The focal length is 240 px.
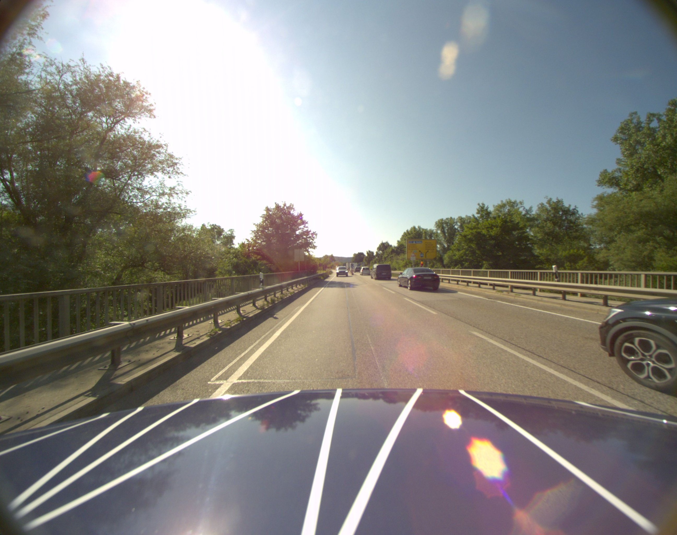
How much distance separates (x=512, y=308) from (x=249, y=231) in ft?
92.0

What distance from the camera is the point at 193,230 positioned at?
472 inches

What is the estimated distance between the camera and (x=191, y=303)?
6.84 meters

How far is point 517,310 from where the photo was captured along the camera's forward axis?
8287 millimetres

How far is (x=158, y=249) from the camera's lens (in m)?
10.7

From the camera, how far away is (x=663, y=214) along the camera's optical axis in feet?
77.1

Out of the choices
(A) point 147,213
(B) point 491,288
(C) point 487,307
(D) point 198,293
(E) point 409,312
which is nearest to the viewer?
(D) point 198,293

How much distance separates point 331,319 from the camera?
7591 mm

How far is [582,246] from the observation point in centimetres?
3298

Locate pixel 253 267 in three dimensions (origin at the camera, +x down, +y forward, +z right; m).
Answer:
(-0.25, 25.92, -9.41)

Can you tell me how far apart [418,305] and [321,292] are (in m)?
7.74

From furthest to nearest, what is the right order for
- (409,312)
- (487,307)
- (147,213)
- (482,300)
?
(147,213)
(482,300)
(487,307)
(409,312)

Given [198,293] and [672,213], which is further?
[672,213]

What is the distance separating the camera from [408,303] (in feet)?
33.8

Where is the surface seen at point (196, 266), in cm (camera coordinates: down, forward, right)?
(-20, 1130, -684)

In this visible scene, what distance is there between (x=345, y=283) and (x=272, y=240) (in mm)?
11210

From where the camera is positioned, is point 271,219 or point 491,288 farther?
point 271,219

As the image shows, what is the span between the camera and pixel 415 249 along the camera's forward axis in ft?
102

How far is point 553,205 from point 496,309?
276 feet

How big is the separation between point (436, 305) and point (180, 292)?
8904 mm

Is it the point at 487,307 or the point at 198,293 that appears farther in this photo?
the point at 487,307

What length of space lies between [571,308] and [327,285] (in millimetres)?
16322

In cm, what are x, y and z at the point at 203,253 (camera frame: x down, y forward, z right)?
(-70, 1005, -577)
